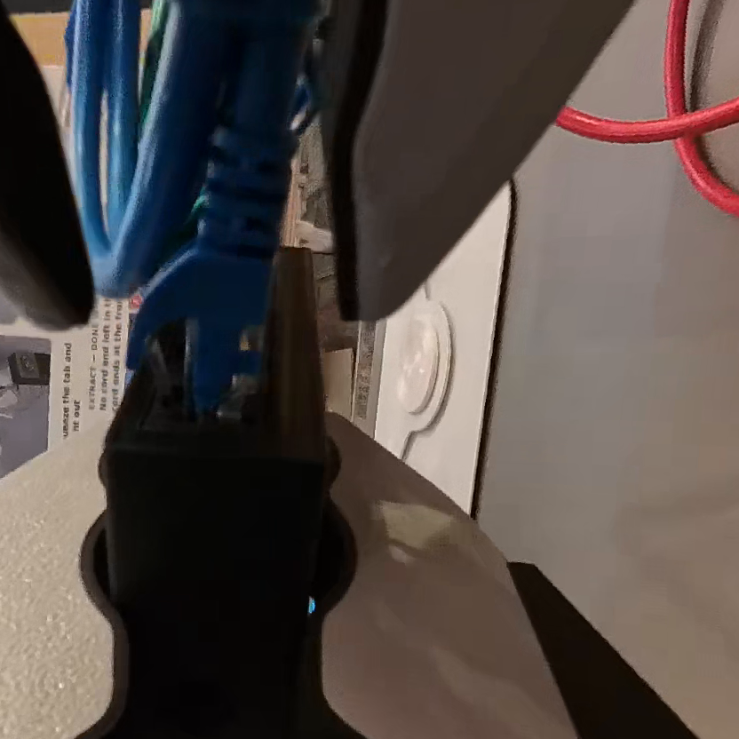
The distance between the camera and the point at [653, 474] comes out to 11.9 inches.
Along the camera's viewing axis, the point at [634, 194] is 13.2 inches out.
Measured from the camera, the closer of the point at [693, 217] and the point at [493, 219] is the point at [693, 217].
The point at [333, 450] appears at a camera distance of 4.5 inches.
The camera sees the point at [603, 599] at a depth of 12.5 inches.
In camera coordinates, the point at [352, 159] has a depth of 2.2 inches.
